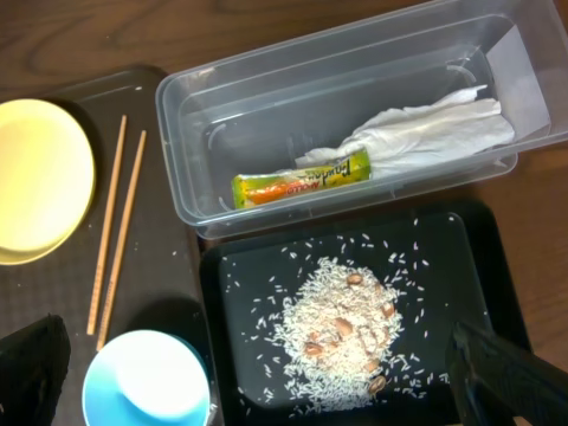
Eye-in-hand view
Input: my fingertips and the wooden chopstick at (141, 147): how far apart? A rough figure will do.
Output: About 14 in from the wooden chopstick at (141, 147).
Input: In this picture, the light blue bowl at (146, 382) is left of the gripper or right?
Output: From what I can see, left.
Input: Are my fingertips within 8.7 in of the yellow plate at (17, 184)? Write 1 for yes and 0 for no.
Output: 0
Input: How far should the end effector advance along its axis to be level with the light blue bowl? A rough figure will do.
Output: About 8 in, forward only.
Input: Based on the hand-eye camera, up or down to aim at the light blue bowl?
Output: Shift down.
